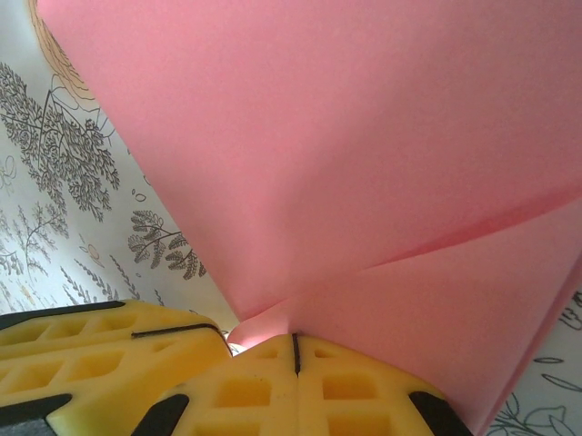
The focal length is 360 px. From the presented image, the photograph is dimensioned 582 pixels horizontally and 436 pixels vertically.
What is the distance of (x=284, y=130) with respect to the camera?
6.8 centimetres

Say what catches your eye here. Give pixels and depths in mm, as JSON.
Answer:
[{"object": "paper", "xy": [364, 163], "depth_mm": 61}]

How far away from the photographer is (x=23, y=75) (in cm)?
12.4

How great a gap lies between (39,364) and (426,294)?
8.5cm

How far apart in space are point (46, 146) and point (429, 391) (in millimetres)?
154

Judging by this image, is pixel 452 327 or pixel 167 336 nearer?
pixel 452 327

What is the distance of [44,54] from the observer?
110mm

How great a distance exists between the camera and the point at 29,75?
12.2 cm

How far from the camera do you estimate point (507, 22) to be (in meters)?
0.04

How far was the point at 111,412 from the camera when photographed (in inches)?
2.69

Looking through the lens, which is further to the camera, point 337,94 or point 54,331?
point 54,331

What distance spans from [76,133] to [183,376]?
8.8 centimetres

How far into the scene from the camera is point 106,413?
68 millimetres

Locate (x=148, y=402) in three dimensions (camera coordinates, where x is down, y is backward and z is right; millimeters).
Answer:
(39, -74, -31)

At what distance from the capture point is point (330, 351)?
79 millimetres

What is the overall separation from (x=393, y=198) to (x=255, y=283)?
0.05m

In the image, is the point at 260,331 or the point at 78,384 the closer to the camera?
the point at 78,384

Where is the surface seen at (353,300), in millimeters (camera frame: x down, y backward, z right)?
(17, -73, 12)
